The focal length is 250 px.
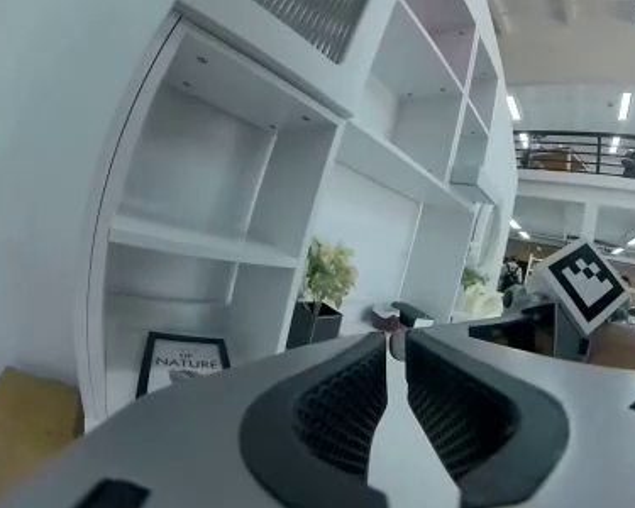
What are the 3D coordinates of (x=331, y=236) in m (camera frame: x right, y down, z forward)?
(0.039, -0.053, 0.775)

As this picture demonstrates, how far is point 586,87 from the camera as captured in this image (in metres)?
2.59

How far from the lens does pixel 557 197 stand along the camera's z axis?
9.287 ft

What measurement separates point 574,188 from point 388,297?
4138 millimetres

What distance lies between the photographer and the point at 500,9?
265.2 cm

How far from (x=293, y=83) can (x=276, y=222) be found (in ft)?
0.83

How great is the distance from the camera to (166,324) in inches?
21.65

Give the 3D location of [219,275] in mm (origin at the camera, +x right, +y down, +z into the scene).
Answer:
(-226, 51, 604)

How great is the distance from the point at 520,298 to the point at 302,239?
32.7 centimetres

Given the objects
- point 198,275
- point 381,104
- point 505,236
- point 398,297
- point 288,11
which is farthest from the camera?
point 505,236

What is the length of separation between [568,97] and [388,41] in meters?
6.14

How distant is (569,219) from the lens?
11.236 feet

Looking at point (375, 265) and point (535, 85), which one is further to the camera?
point (535, 85)

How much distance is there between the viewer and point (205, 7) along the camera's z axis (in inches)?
8.64

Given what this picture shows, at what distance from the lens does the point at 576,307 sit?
11.9 cm

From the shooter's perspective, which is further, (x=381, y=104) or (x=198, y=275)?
(x=381, y=104)

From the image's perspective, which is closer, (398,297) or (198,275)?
(198,275)

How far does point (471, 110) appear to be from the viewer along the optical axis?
2.175 ft

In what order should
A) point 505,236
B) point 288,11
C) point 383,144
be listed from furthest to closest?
1. point 505,236
2. point 383,144
3. point 288,11

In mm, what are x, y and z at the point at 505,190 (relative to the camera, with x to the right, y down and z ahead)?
(1637, -531, 1795)

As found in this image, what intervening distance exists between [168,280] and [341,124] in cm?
46.8

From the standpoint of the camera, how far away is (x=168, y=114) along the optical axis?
17.44 inches

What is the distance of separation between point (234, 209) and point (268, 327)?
0.27 metres
